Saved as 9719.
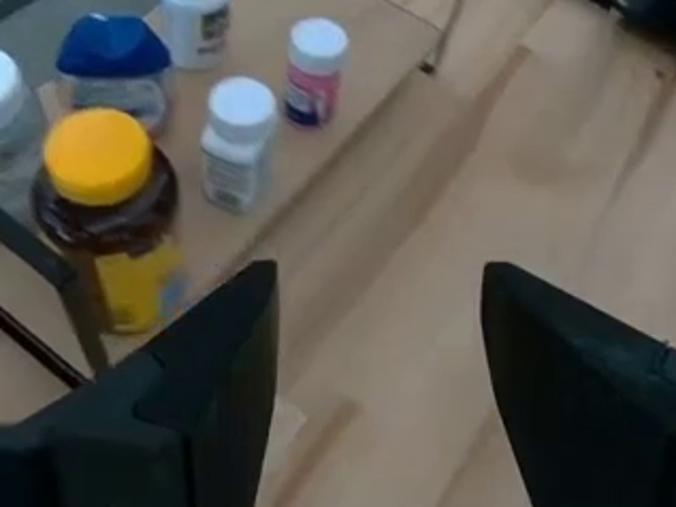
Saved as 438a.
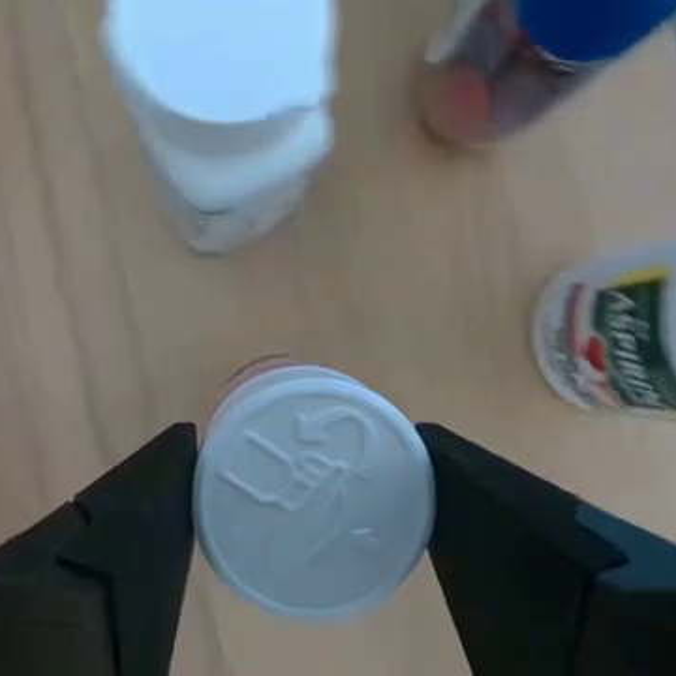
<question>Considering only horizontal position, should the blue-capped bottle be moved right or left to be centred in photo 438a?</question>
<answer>Left</answer>
